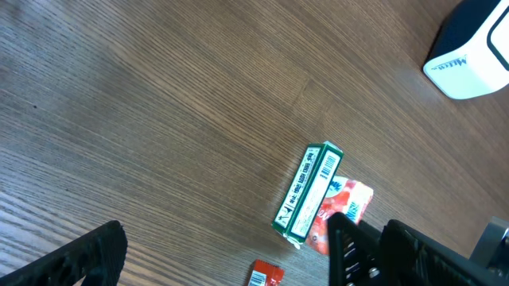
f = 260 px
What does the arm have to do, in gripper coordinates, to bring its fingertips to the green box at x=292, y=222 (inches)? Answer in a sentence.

Go 1.4 inches to the right, 3.8 inches down and 4.3 inches forward.

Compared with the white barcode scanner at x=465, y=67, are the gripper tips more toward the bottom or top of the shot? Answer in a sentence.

The gripper tips are nearer the bottom of the shot than the white barcode scanner at x=465, y=67.

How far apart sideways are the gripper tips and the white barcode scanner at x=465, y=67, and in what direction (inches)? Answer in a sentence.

It comes to 10.0 inches to the right.

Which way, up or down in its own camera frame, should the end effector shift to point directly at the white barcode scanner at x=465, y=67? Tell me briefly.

Up, in its own frame.

